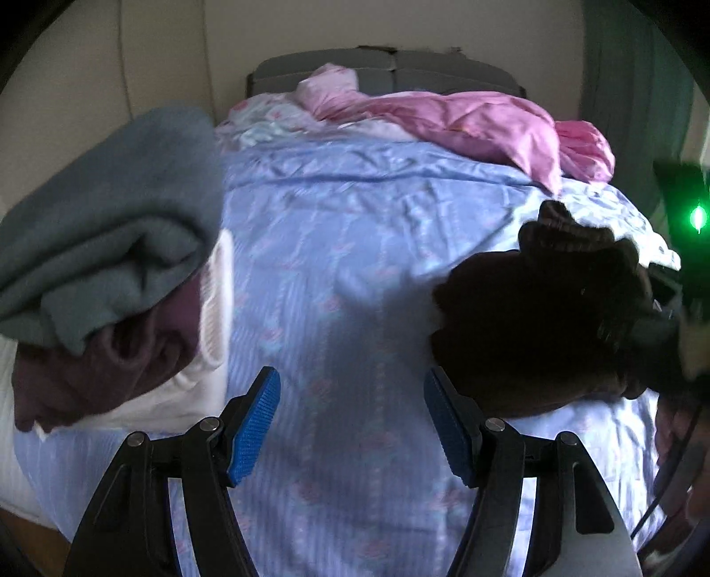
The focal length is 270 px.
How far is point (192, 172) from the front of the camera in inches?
5.39

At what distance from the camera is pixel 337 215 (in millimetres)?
373

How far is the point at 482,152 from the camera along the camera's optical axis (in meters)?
0.49

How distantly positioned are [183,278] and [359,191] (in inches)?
13.19

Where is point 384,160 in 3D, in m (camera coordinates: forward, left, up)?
(0.471, -0.062, 0.272)

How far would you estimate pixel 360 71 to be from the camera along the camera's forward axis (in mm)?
1231

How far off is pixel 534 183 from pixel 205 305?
24.82 inches

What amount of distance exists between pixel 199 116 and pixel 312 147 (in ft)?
1.27

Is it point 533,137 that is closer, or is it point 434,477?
point 434,477

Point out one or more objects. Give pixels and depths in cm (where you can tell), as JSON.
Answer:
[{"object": "pants", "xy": [533, 320], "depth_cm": 16.3}, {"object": "pink blanket", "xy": [466, 124], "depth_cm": 48.5}, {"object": "sheet", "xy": [355, 249], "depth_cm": 32.2}, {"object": "grey-green garment", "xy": [111, 213]}, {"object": "grey headboard", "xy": [386, 71], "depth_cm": 122.8}]

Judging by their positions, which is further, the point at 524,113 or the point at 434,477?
the point at 524,113

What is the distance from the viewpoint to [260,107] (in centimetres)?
78.4

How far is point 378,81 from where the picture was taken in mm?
1254

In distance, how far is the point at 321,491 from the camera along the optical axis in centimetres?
16.4

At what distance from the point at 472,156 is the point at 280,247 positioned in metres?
0.47

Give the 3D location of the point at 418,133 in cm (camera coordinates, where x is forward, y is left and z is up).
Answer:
(53.8, -15.7, 39.3)

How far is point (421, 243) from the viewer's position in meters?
0.33

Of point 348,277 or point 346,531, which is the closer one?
point 346,531
